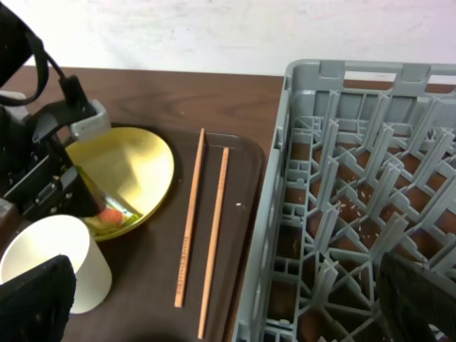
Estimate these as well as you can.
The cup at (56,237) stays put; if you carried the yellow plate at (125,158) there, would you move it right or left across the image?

left

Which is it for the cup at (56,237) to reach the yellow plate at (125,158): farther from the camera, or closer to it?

farther

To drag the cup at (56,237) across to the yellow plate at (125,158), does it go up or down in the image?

up

